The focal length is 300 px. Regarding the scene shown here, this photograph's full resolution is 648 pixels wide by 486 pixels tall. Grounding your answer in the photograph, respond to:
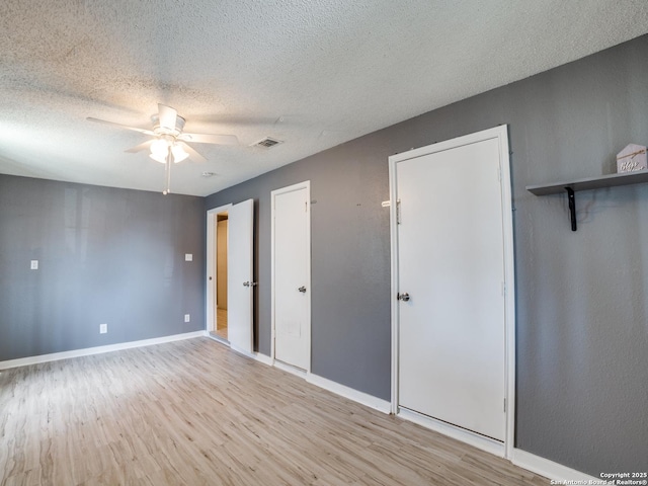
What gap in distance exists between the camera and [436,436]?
2238mm

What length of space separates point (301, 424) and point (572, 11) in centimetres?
312

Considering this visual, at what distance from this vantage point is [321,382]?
3.18 metres

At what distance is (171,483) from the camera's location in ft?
5.94

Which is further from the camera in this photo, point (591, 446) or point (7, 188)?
point (7, 188)

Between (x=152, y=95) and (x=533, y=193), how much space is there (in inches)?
104

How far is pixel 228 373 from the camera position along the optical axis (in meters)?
3.57

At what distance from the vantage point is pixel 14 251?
396cm

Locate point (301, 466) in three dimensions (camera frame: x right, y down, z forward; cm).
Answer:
(-15, 147, 196)

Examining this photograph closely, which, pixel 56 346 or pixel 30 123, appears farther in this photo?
pixel 56 346

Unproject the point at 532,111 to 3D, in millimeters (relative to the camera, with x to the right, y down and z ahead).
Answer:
(1354, -853, 1941)

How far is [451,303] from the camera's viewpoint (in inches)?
88.7

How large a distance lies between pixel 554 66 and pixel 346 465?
9.37 feet

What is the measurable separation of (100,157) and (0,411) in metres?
2.60

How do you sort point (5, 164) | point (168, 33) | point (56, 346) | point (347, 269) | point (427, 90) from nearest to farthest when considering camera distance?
point (168, 33) < point (427, 90) < point (347, 269) < point (5, 164) < point (56, 346)

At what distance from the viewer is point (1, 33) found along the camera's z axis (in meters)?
1.50

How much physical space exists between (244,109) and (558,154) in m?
2.19

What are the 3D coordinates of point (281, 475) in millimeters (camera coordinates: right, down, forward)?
(-265, 1464, 1880)

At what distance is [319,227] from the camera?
3.29m

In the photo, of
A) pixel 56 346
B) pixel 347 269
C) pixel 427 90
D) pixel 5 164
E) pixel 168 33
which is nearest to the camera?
pixel 168 33

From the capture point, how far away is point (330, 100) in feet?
7.30

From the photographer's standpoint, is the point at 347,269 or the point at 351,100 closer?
the point at 351,100

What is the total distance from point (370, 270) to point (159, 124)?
2.09 metres
